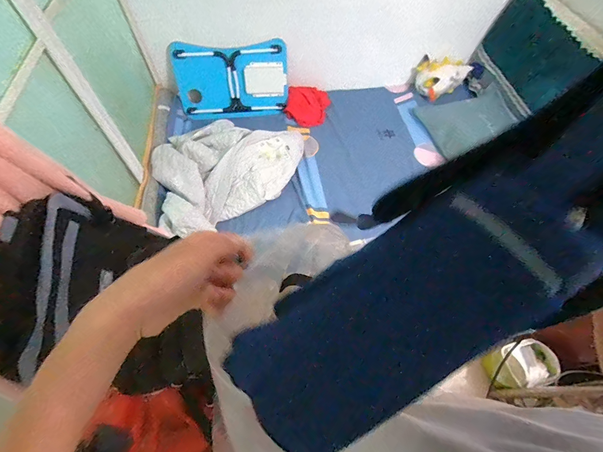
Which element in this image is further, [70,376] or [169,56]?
[169,56]

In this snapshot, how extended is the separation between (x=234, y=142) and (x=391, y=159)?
2.849 feet

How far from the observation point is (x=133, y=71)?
1.40 metres

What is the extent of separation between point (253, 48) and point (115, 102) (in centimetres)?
74.3

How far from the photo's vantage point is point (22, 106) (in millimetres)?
820

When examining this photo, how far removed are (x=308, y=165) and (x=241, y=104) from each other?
574mm

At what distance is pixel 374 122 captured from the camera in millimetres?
1782

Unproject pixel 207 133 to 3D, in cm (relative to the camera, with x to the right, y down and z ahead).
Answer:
(-46.9, -46.7, 153.0)

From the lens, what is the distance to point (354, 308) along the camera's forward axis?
0.21 metres

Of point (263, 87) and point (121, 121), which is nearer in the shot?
point (121, 121)

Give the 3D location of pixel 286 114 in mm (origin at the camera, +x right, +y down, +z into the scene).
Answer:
(-89, -670, 1825)

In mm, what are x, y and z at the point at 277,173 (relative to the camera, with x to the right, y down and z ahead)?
(-116, -254, 1466)

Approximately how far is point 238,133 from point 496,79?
157.7 cm

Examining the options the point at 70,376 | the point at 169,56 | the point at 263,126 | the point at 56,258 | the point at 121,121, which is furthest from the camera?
the point at 263,126

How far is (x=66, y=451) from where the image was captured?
0.21m

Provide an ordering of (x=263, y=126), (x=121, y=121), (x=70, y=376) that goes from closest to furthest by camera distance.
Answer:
(x=70, y=376)
(x=121, y=121)
(x=263, y=126)

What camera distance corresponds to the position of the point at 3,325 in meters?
0.42

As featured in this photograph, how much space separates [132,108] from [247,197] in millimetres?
667

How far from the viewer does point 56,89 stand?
2.890 ft

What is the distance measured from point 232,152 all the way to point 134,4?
2.667 ft

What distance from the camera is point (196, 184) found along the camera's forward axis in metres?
1.40

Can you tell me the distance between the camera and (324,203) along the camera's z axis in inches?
59.52

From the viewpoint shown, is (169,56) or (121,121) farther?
(169,56)
